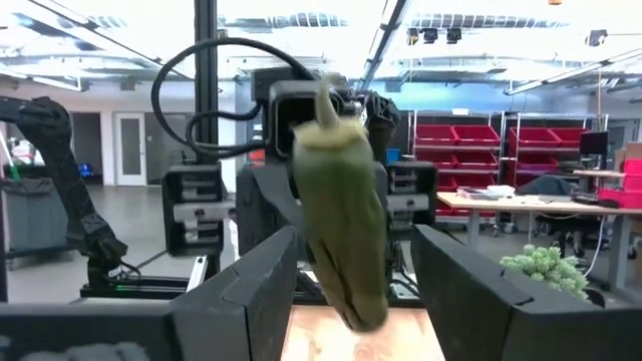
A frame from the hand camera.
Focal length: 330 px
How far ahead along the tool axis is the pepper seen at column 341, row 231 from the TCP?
The pepper seen at column 341, row 231: 0.005 m.
